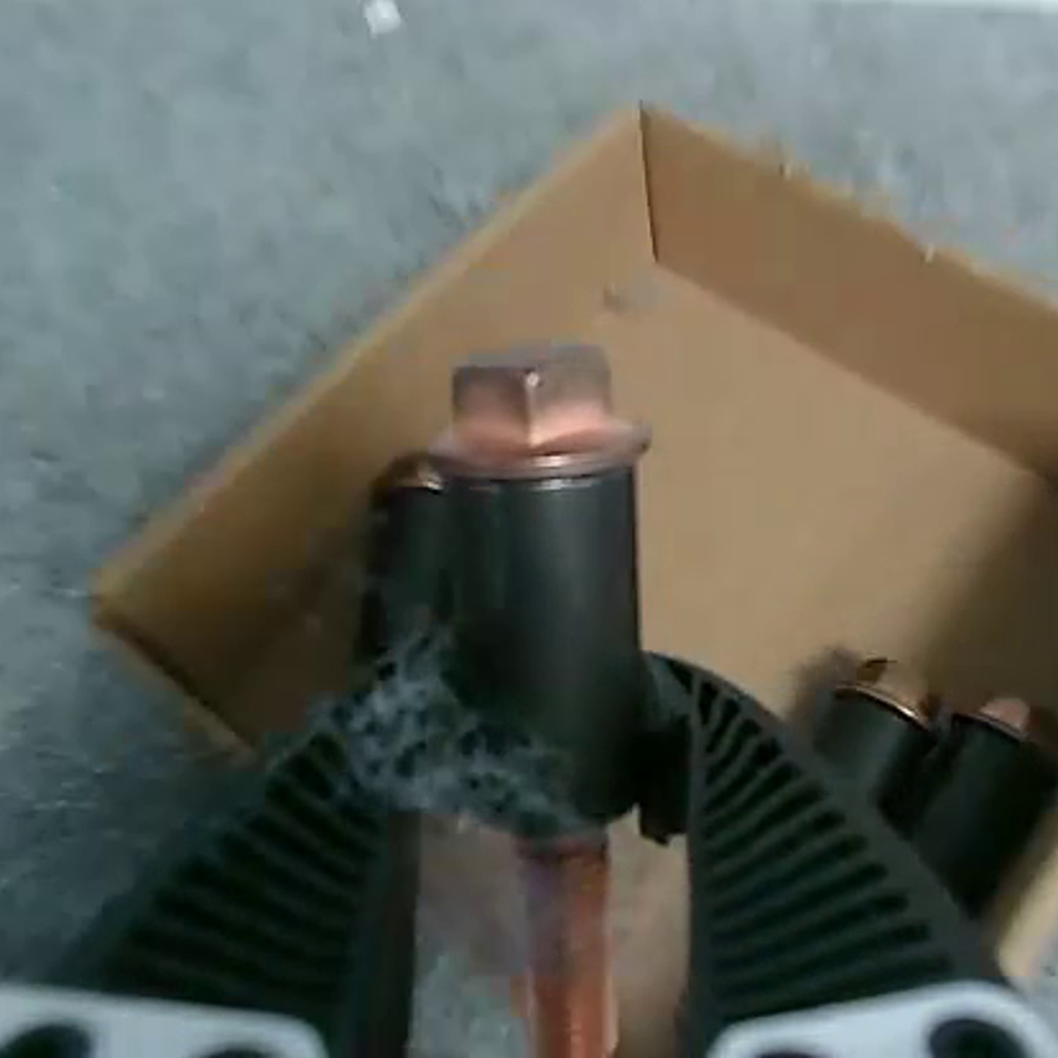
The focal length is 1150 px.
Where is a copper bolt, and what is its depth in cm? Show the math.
Position in the image: (531, 409)
Edges: (536, 348), (543, 475)
Span in the image = sqrt((543 - 536)^2 + (475 - 348)^2) = 127 px
Physical span ≈ 1.2 cm
Distance from the camera = focal length * physical span / span in the image = 1150 * 1.2 / 127 = 10.9 cm
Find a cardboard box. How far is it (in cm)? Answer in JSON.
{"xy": [911, 460], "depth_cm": 25.2}
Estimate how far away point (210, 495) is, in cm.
20.0
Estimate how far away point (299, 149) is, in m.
0.32
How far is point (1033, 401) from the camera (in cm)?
23.4
